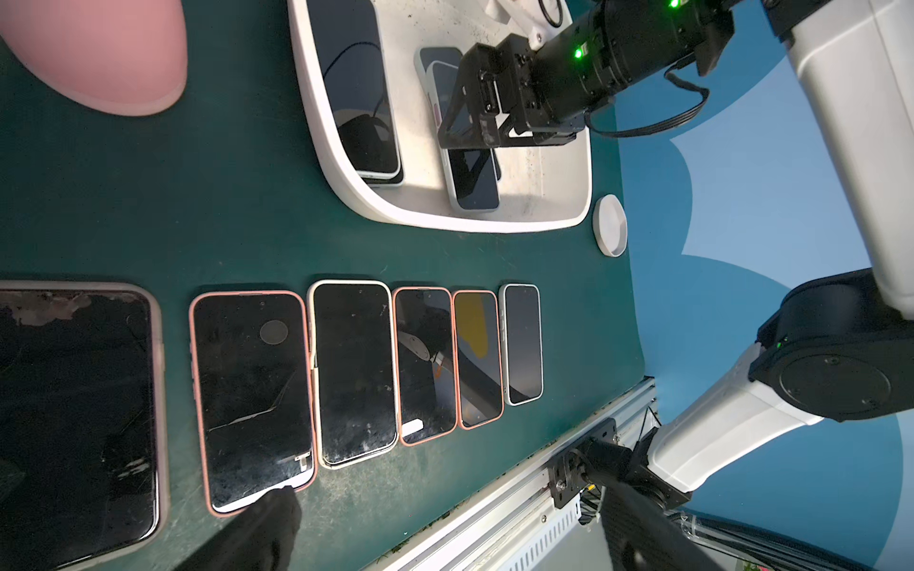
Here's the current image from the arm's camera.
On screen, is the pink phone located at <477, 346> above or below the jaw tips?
above
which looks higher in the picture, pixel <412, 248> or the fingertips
pixel <412, 248>
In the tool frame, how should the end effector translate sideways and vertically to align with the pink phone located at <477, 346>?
right 0.031 meters and down 0.127 meters
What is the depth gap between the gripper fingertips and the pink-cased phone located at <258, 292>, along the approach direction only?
0.158 meters
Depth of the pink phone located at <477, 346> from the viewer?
0.381 meters
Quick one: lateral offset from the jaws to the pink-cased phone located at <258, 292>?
left 0.146 meters
